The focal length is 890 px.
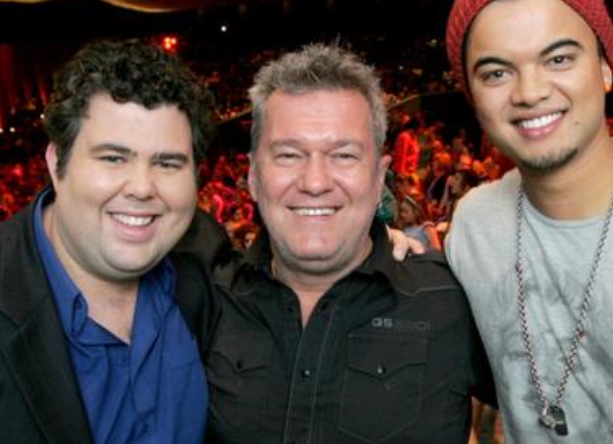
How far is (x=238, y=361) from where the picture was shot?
1.72m

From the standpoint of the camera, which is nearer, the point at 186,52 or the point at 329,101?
the point at 329,101

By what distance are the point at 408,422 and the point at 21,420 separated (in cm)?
71

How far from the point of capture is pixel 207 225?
2.12 meters

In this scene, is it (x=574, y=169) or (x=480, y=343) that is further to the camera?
(x=480, y=343)

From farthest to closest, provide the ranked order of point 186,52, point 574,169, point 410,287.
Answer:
point 186,52, point 410,287, point 574,169

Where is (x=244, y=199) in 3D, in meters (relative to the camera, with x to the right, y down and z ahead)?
(-0.68, -0.24, 9.82)

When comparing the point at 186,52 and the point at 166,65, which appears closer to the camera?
the point at 166,65

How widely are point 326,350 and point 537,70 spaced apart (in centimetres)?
63

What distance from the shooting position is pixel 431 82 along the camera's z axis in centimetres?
1982

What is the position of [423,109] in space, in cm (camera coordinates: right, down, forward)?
(227, -215, 1748)

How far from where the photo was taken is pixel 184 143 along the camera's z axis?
66.0 inches

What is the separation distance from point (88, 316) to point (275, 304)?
0.37 metres

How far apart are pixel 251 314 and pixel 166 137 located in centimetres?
40

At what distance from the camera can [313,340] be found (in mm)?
1698

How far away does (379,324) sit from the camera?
68.4 inches

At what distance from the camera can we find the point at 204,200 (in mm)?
10480

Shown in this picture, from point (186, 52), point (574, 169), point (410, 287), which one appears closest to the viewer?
point (574, 169)

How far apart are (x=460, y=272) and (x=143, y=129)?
68 centimetres

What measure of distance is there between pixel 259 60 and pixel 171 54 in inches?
964

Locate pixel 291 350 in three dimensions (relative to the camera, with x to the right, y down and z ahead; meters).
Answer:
(-0.03, 0.25, 1.71)

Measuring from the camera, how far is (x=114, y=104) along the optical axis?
161 centimetres

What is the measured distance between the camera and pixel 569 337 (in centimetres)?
151
